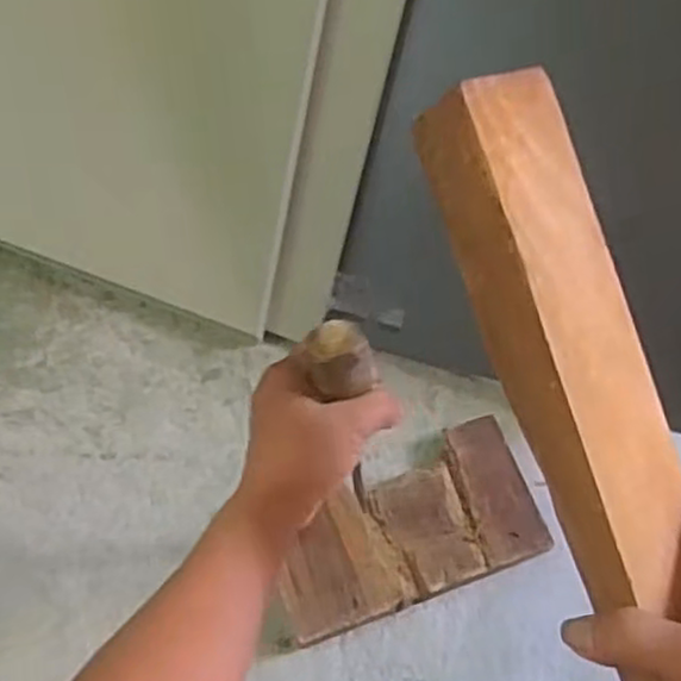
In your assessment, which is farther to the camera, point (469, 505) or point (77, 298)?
point (77, 298)

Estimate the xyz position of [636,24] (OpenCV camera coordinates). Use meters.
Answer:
(0.213, -0.222, 0.625)

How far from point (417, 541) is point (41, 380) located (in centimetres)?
35.6

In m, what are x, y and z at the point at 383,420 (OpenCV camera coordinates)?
(0.025, 0.047, 0.474)

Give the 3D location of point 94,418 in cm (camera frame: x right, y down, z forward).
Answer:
(-20.9, 7.0, 73.9)

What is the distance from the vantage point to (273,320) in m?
0.757

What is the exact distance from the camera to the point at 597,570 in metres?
0.338

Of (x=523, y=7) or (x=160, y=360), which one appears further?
(x=160, y=360)

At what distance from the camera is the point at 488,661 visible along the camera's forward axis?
2.083ft

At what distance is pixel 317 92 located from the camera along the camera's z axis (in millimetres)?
684

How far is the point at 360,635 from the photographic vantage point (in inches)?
25.36

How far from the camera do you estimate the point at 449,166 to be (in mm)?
368

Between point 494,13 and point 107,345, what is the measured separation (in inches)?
16.62

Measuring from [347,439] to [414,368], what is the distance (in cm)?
33.2

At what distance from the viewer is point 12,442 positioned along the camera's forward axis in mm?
731

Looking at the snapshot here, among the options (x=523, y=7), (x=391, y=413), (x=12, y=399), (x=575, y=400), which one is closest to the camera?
(x=575, y=400)

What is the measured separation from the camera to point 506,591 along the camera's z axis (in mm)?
656

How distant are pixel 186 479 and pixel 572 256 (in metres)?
0.444

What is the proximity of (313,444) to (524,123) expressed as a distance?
0.190 meters

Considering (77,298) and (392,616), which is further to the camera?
(77,298)

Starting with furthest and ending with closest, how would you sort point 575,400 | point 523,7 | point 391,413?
point 523,7, point 391,413, point 575,400

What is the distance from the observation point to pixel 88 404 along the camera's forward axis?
74.5 centimetres

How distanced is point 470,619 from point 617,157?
1.239 feet
